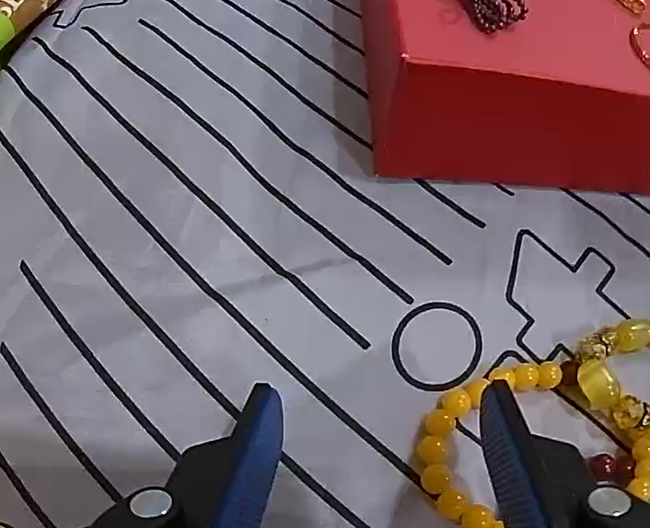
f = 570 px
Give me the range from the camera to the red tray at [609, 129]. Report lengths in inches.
About 6.1 inches.
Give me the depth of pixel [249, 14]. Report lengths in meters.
0.218 meters from the camera.
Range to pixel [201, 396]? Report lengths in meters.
I'd say 0.138 meters.
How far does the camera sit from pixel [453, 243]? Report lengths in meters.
That's 0.169 meters.
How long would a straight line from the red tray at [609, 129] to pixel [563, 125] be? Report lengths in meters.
Approximately 0.016 meters.
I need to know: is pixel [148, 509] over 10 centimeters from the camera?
No.
